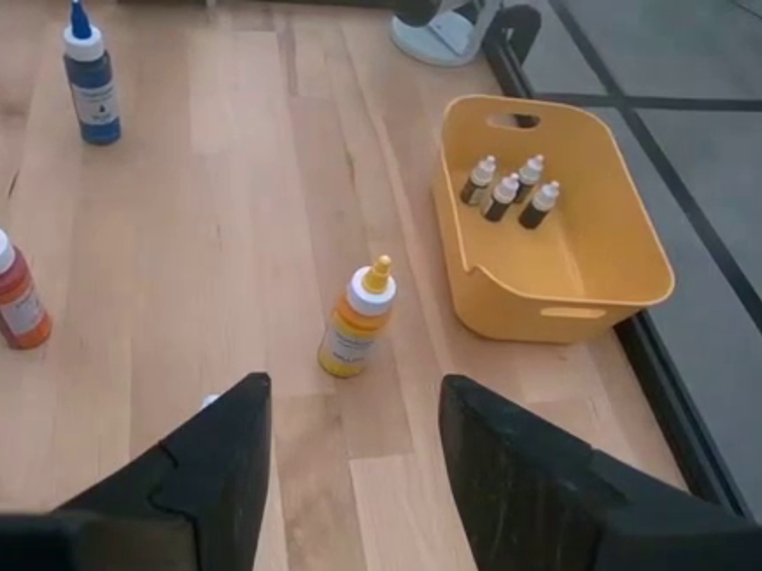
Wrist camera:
**Question:** With columns numbered from the left edge, is the column shift that would bring the yellow bin at (554, 281) to the centre positive or negative?
**Answer:** Negative.

**Question:** Swinging the camera to the right, is the yellow bin at (554, 281) lost from view earlier or later than the middle of the current shot?
**Answer:** Later.

